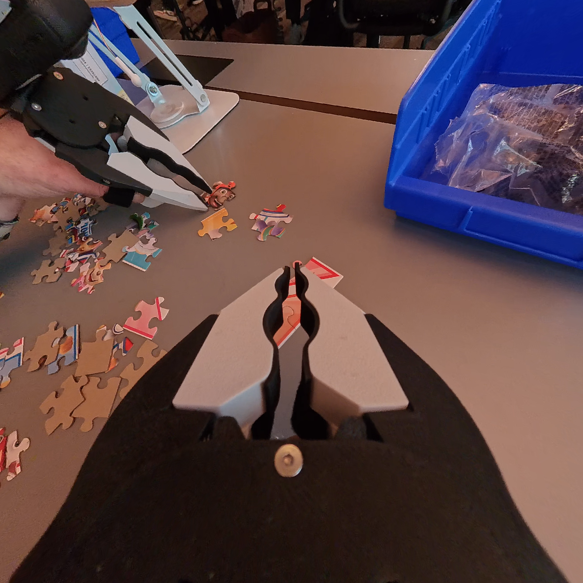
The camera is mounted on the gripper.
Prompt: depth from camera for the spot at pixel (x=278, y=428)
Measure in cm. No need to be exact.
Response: Roughly 18 cm

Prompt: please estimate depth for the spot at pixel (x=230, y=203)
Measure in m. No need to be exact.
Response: Roughly 0.30 m

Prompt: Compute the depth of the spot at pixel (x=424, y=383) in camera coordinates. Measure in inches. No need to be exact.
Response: Roughly 3 in

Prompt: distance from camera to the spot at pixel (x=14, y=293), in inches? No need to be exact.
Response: Roughly 12 in

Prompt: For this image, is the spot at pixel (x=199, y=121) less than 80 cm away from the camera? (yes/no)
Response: Yes

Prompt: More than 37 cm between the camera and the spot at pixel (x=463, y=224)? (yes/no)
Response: No

